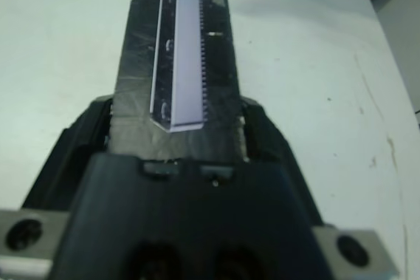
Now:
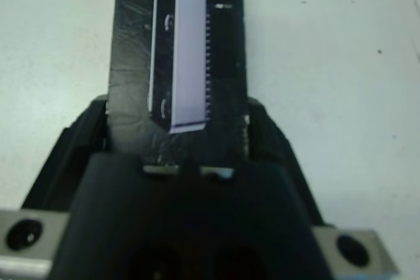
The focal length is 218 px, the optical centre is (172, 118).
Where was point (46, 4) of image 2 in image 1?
[122, 22]
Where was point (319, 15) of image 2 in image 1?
[279, 65]
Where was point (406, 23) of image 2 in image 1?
[343, 83]
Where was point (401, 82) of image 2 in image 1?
[332, 114]
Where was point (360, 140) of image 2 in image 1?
[295, 137]
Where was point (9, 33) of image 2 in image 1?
[98, 30]
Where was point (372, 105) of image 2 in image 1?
[307, 120]
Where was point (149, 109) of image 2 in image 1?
moved
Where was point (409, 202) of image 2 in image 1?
[331, 187]
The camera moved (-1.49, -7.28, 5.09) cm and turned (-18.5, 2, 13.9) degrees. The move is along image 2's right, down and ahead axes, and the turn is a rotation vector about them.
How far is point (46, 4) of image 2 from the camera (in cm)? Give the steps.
Match in image 1: (122, 22)
Lens distortion: small
With the camera's turn undone = (122, 22) rotated by (18.5, -2, -13.9) degrees = (65, -60)
Shift in y = -60 - 4 = -64 px
Pixels from centre = -60 - 118 = -178 px
Depth = (focal length * move down - pixels from centre * move ahead) / shift = (218 * (-7.28) - (-178) * 5.09) / (-64) = (-1587.04 - (-906.02)) / (-64) = -681.02 / (-64) = 10.6 cm
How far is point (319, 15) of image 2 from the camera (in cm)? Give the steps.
Match in image 1: (279, 65)
Lens distortion: small
With the camera's turn undone = (279, 65) rotated by (18.5, -2, -13.9) degrees = (259, -46)
Shift in y = -46 - 15 = -61 px
Pixels from centre = -46 - 118 = -164 px
Depth = (focal length * move down - pixels from centre * move ahead) / shift = (218 * (-7.28) - (-164) * 5.09) / (-61) = (-1587.04 - (-834.76)) / (-61) = -752.28 / (-61) = 12.3 cm
